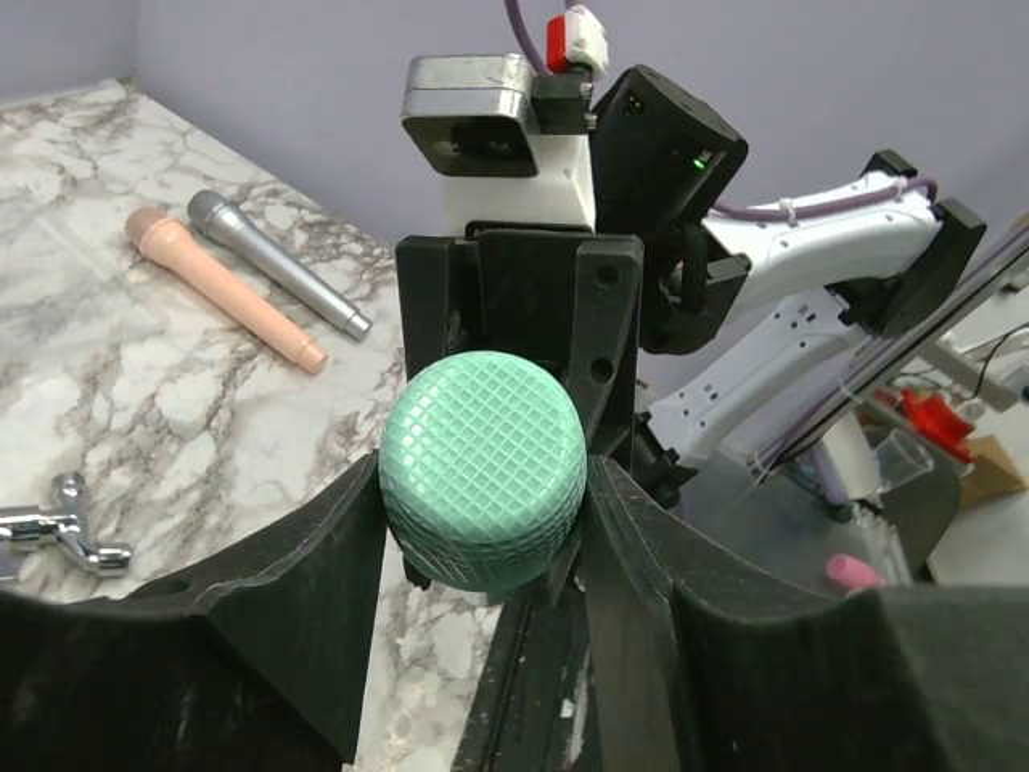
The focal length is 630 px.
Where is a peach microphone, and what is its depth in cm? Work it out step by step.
Position in the image: (166, 242)
Edges: (129, 215), (326, 358)
Size in pixels = √((326 - 129)² + (358 - 215)²) = 243 px
Physical size ≈ 23.3 cm
Distance from the camera = focal length × physical size / size in pixels = 630 × 23.3 / 243 = 60.4 cm
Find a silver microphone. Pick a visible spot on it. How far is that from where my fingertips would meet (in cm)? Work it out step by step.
Where the fingertips would meet: pixel (491, 473), depth ≈ 14.9 cm
Silver microphone: pixel (219, 221), depth ≈ 67.0 cm
Forward = object depth - fingertip depth = 67.0 - 14.9 = 52.1 cm
Right of the fingertips ≈ -31.4 cm
Down from the fingertips ≈ -20.3 cm
Straight-line distance = √(forward² + right² + down²) = √(52.1² + (-31.4)² + (-20.3)²) = 64.1 cm
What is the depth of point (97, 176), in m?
0.68
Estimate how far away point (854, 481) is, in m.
0.91
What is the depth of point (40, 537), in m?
0.41
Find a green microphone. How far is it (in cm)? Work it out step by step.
Position in the image: (484, 443)
Edges: (483, 351), (483, 591)
Size in pixels = 591 - 351 = 240 px
Physical size ≈ 4.7 cm
Distance from the camera = focal length × physical size / size in pixels = 630 × 4.7 / 240 = 12.3 cm
